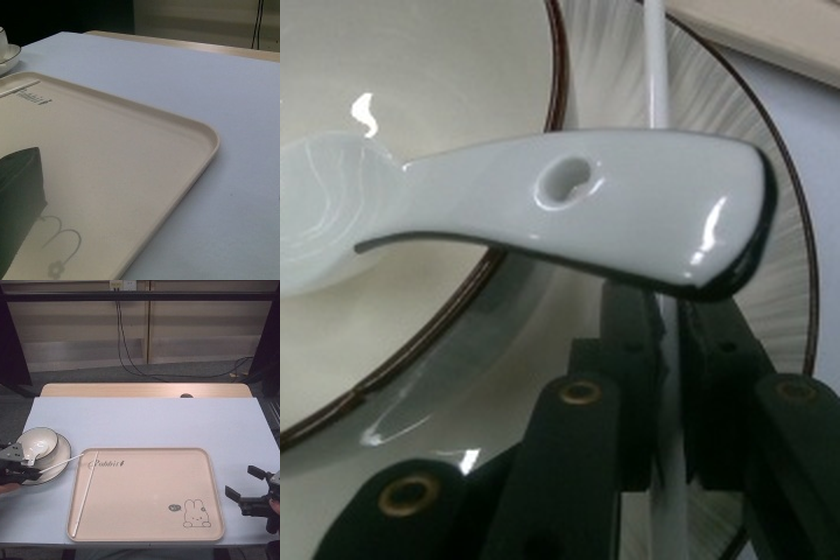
(1) which one closer to camera, the spot at (307, 264) or the spot at (465, 363)? Reply in plain English.
Solution: The nearer one is the spot at (465, 363).
(2) Work out how far the thin white chopstick @ (656, 71) is from the white spoon @ (502, 199). Reply in plain English.
Solution: Looks like 9.1 cm.
(3) For this image, is the camera closer to the thin white chopstick @ (656, 71) or not, when compared with the white spoon @ (502, 199)? Write 1 for yes and 0 for no.
Solution: 0
(4) Estimate the camera's range to the spot at (698, 367). Reply in plain English.
Solution: About 7.6 cm from the camera.
(5) distance from camera to the spot at (654, 94)? Reply in plain English.
Solution: It's about 13.3 cm away.
